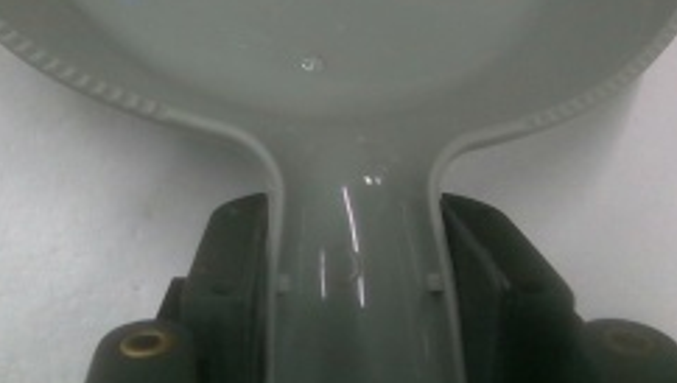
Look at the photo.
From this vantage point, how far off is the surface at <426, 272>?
Depth: 3.4 inches.
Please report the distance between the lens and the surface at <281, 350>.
Somewhere near 3.1 inches.
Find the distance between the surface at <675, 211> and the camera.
6.1 inches or so.
